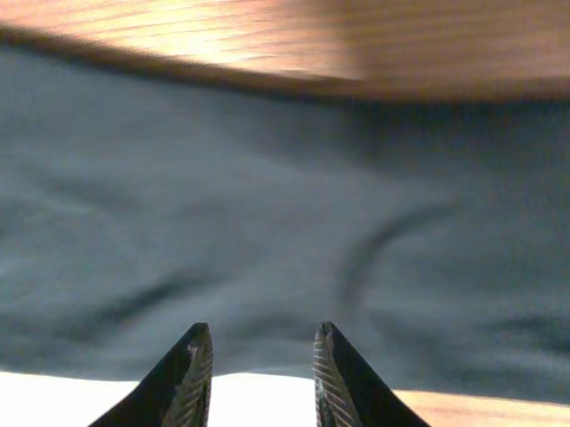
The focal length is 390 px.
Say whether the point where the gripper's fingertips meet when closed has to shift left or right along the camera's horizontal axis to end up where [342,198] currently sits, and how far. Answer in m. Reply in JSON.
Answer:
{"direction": "right", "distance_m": 0.028}

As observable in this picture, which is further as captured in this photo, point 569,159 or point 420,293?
point 420,293

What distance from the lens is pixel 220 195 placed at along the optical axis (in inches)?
6.15

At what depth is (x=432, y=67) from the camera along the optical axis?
130 mm

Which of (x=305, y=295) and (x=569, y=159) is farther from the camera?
(x=305, y=295)

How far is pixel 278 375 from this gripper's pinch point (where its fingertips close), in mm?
116

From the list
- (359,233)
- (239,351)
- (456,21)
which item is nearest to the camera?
(456,21)

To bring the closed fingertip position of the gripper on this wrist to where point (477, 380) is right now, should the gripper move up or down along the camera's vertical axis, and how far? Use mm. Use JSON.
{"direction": "down", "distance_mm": 46}

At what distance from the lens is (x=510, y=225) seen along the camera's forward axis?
0.153 meters

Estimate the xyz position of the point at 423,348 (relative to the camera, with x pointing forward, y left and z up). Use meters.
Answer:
(0.183, -0.064, -0.063)

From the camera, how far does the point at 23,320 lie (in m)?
0.198

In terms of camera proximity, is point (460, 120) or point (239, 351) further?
point (239, 351)

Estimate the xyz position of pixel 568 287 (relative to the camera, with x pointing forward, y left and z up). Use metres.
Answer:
(0.163, -0.116, -0.030)

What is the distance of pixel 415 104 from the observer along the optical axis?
0.445ft

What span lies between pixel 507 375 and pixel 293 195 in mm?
135

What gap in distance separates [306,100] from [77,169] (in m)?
0.098

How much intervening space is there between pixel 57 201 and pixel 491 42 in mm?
177

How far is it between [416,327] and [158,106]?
14.6cm

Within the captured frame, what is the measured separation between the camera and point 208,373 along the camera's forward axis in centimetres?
9.3

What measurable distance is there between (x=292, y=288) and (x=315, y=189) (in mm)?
49

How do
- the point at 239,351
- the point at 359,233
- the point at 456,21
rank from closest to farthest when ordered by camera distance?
the point at 456,21 < the point at 359,233 < the point at 239,351

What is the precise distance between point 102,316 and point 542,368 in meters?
0.212

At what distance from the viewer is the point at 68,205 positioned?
0.164 m

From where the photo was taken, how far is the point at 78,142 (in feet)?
0.494

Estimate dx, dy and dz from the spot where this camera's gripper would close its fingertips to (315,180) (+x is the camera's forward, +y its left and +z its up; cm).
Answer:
(5.6, -1.7, 4.7)

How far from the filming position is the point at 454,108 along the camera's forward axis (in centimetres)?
13.5

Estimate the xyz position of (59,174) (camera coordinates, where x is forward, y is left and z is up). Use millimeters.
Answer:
(158, 96, 16)
